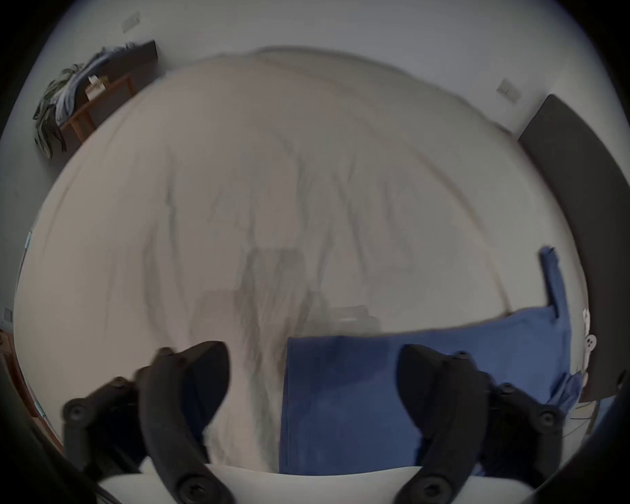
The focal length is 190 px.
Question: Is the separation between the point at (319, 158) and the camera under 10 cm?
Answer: No.

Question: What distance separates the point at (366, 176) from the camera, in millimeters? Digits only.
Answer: 200

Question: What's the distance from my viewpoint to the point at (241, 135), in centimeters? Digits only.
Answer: 21.9

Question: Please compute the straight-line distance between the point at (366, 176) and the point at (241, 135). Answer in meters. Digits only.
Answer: 0.171

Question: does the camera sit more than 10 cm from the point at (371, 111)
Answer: Yes.

